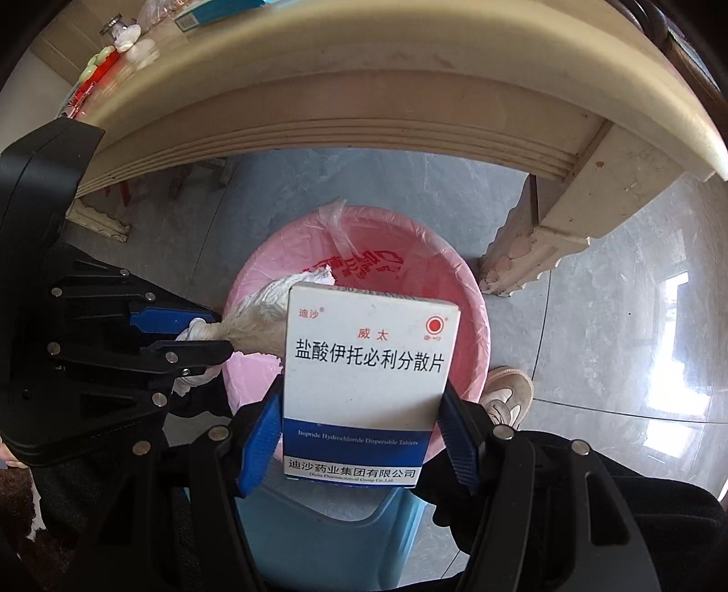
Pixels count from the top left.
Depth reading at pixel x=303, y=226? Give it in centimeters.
25.9 cm

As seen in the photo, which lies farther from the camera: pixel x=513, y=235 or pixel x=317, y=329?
pixel x=513, y=235

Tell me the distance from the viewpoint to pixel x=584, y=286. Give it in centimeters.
42.8 cm

